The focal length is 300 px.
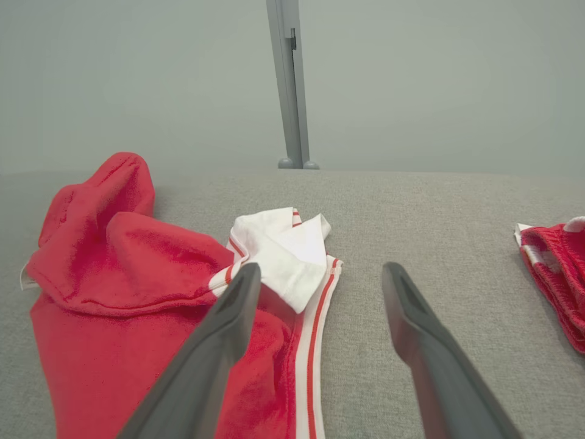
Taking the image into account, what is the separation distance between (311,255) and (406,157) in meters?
0.544

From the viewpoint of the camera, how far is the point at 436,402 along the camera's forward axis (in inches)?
2.34

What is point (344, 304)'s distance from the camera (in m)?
0.211

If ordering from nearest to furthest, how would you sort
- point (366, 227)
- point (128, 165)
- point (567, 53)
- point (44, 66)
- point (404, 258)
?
point (404, 258), point (366, 227), point (128, 165), point (567, 53), point (44, 66)

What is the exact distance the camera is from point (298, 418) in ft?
0.474

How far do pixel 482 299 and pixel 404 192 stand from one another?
0.167 meters

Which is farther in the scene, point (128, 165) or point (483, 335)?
point (128, 165)

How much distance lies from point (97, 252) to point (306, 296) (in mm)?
155

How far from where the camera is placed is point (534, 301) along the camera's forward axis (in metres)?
0.198

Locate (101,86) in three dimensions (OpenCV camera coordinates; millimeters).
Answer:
(-455, -316, 768)

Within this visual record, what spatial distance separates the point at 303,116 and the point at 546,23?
461mm

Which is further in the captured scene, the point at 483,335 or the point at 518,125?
the point at 518,125

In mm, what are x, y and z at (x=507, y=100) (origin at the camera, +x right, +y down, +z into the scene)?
(412, -230, 558)

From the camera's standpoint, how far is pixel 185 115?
2.495ft

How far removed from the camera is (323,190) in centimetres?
36.3

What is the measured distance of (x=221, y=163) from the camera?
80.9 centimetres

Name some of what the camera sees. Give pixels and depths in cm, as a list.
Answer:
- garment (127, 286): 18.6 cm

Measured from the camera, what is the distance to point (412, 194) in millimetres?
341
